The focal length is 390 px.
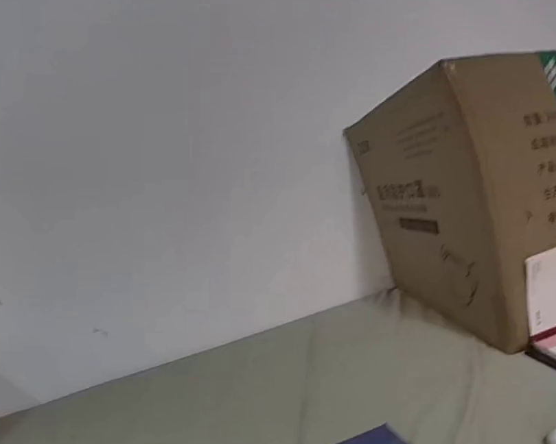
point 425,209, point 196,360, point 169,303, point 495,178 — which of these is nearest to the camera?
point 495,178

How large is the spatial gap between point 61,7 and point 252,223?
97.7 cm

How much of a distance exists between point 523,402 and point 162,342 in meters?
0.99

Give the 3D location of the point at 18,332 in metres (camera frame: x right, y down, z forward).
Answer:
(-0.865, 0.336, 1.066)

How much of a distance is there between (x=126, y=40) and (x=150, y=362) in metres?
1.03

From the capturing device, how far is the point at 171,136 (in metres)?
1.13

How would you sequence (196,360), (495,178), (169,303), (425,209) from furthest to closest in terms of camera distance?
(169,303), (196,360), (425,209), (495,178)

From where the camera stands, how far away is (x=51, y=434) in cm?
77.7

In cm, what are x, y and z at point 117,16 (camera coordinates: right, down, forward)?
(-45.7, -69.4, 110.6)

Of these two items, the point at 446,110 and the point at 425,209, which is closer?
the point at 446,110

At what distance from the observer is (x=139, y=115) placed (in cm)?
111.7

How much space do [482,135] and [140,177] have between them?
901 millimetres

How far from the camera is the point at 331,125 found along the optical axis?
1184mm

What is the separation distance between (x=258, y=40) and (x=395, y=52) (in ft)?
1.40

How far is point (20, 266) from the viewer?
1.07m

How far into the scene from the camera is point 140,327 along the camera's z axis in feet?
3.67

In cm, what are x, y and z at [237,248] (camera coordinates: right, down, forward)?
(-12.0, 7.7, 115.3)

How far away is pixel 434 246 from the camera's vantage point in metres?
0.84

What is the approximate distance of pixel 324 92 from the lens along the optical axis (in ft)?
3.87

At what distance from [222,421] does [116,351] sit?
2.043 ft

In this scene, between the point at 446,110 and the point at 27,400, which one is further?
the point at 27,400

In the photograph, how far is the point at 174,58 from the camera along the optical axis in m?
1.13
